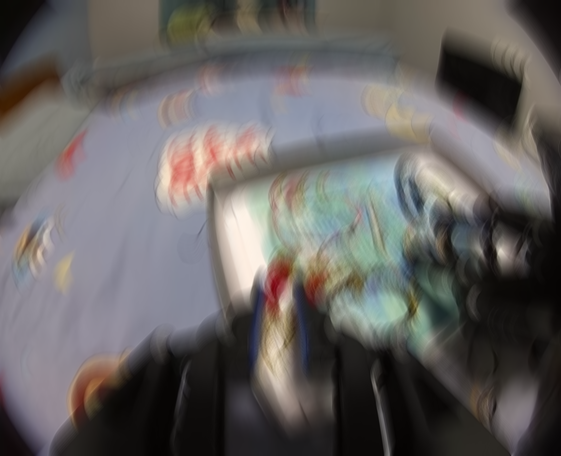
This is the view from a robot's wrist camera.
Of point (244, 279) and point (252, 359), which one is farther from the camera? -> I think point (244, 279).
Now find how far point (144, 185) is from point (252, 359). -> Somewhere around 241 mm.
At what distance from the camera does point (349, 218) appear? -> The depth is 183 mm.
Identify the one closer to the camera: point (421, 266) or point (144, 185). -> Point (421, 266) is closest.
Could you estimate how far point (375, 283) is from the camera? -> I'd estimate 144 mm.
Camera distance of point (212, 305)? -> It's roughly 139 mm from the lens.
